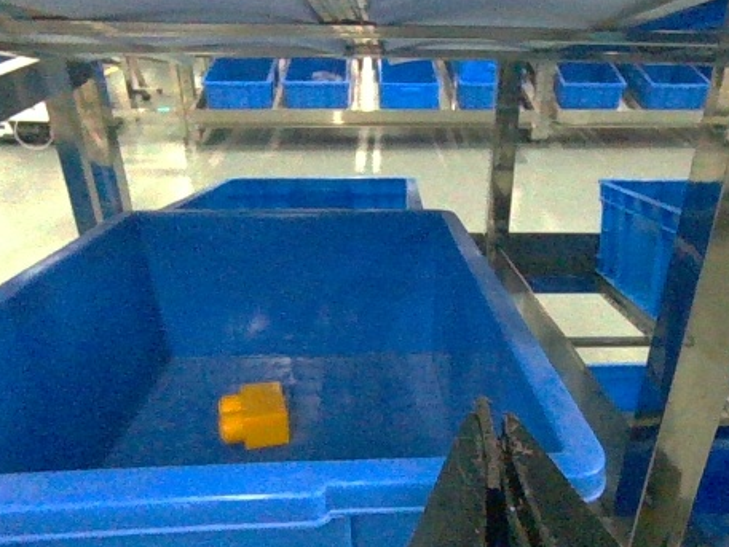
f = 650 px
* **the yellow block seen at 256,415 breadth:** 2 inches
